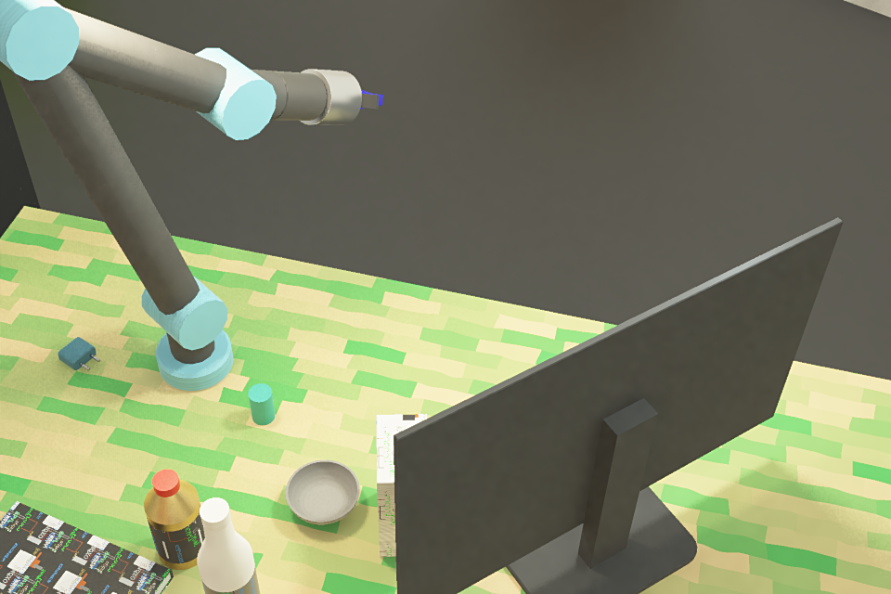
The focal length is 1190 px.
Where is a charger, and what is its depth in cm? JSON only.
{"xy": [77, 354], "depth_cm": 164.7}
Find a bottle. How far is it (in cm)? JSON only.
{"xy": [174, 520], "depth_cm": 136.9}
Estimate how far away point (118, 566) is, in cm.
142.4
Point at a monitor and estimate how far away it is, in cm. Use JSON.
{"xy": [599, 438], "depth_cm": 128.7}
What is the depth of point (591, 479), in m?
1.344
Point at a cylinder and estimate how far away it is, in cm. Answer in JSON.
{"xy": [262, 404], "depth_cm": 156.0}
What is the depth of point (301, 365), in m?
1.666
